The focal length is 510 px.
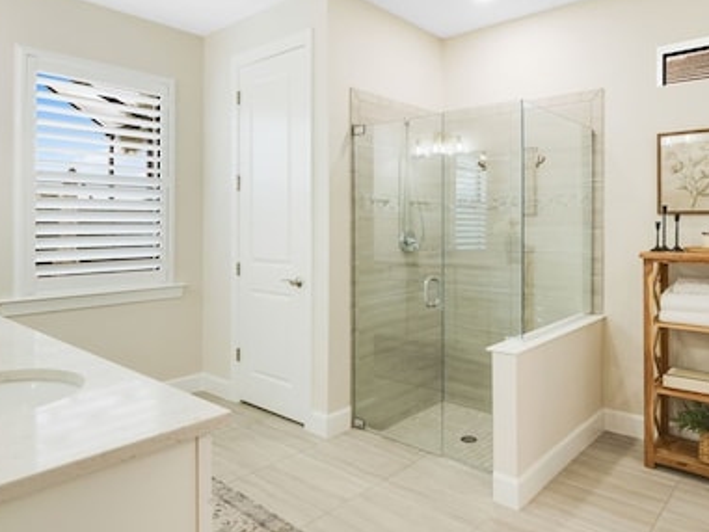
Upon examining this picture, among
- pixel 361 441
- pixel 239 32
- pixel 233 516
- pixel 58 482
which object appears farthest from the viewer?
pixel 239 32

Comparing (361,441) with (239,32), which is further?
(239,32)

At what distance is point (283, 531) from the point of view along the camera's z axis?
2317mm

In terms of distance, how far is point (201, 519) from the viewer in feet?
3.73

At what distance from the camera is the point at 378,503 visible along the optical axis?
2473 mm

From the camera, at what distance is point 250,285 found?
150 inches

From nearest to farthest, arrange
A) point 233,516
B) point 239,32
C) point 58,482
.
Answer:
point 58,482
point 233,516
point 239,32

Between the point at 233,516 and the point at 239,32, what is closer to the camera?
the point at 233,516

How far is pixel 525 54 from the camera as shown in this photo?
3.28 m

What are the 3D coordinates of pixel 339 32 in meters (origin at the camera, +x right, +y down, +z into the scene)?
(-0.07, -1.45, 3.10)

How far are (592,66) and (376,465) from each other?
8.94ft

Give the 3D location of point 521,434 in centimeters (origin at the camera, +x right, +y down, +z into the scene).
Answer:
(79, 78, 232)

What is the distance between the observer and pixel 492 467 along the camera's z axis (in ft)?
8.78

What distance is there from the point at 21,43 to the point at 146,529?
3.35 metres

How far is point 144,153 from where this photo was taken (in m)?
3.89

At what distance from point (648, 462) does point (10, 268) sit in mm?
3814

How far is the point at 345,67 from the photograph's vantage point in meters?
3.15

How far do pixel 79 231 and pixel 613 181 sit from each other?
3444 mm

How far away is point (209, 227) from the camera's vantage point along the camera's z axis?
417 centimetres

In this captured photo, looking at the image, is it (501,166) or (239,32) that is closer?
(501,166)

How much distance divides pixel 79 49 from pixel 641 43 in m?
3.56

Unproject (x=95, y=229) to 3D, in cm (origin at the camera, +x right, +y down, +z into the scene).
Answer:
(-166, -26, 374)

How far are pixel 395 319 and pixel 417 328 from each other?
0.55 feet
